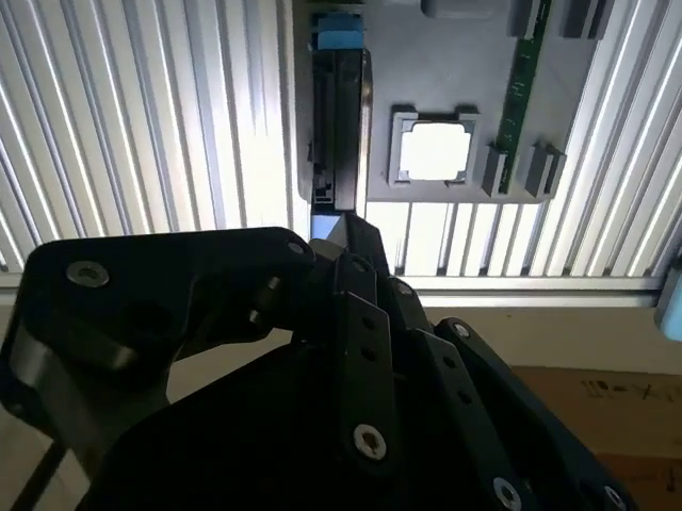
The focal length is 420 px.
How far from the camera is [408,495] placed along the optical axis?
6.2cm

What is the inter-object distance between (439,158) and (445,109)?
34mm

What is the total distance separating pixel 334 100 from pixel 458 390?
12.0 centimetres

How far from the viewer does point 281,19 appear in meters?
0.275

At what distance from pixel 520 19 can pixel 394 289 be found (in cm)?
23.6

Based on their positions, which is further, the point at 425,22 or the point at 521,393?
the point at 425,22

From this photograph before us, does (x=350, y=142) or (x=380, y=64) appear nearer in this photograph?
(x=350, y=142)

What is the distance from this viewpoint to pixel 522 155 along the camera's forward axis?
1.047 ft

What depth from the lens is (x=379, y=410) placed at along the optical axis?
0.070m

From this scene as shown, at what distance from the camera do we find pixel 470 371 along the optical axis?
10.6 cm

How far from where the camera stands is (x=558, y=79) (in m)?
0.294

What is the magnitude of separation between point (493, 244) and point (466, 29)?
0.175 metres

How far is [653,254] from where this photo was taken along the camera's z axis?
38.0 centimetres

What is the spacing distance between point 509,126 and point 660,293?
0.850 ft

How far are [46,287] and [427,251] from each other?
1.073 ft

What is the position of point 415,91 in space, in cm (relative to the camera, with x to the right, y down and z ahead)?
(5.2, -11.5, 29.4)

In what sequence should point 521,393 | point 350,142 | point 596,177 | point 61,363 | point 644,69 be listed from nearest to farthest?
point 61,363 < point 521,393 < point 350,142 < point 644,69 < point 596,177

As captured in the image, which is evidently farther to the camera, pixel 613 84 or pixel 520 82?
pixel 613 84

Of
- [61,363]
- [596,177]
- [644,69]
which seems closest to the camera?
[61,363]

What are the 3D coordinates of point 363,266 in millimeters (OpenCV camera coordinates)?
(7, 3, 121)

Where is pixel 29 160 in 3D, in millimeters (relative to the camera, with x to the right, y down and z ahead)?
(-238, -73, 319)

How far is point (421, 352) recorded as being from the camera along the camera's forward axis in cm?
9.3

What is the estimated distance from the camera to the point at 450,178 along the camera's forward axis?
0.314m
